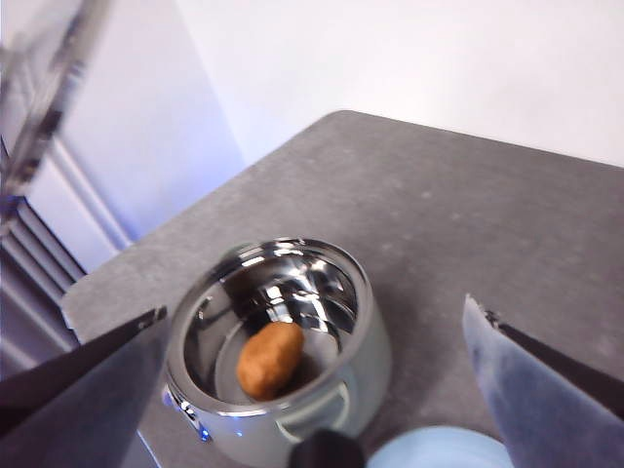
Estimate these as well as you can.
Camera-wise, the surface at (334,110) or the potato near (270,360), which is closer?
the potato near (270,360)
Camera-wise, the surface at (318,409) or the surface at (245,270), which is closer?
the surface at (318,409)
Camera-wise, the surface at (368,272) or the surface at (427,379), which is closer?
the surface at (427,379)
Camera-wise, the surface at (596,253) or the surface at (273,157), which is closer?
the surface at (596,253)
